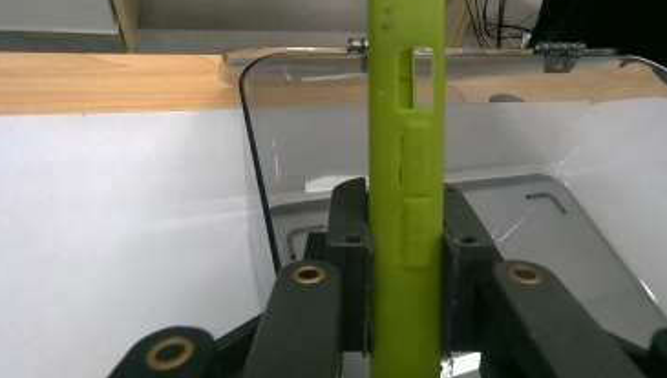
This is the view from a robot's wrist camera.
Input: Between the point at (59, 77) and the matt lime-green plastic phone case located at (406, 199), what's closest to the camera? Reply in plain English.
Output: The matt lime-green plastic phone case located at (406, 199) is the nearer one.
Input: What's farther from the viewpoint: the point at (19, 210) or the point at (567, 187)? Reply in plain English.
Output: I'd go with the point at (567, 187).
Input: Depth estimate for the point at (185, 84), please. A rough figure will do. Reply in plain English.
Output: 0.32 m or so.
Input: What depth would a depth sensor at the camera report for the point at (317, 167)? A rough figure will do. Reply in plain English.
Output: 0.25 m or so.
